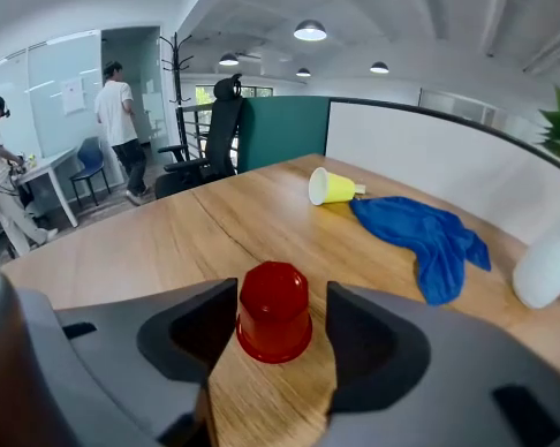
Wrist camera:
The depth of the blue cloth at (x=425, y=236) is 23.9 centimeters.
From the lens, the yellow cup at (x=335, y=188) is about 30.8 centimeters away.
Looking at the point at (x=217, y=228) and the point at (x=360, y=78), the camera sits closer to the point at (x=217, y=228).
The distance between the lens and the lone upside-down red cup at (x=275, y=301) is 10.7 centimeters.
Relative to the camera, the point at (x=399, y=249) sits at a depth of 24.5 centimeters.
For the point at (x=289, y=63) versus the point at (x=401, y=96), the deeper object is the point at (x=289, y=63).
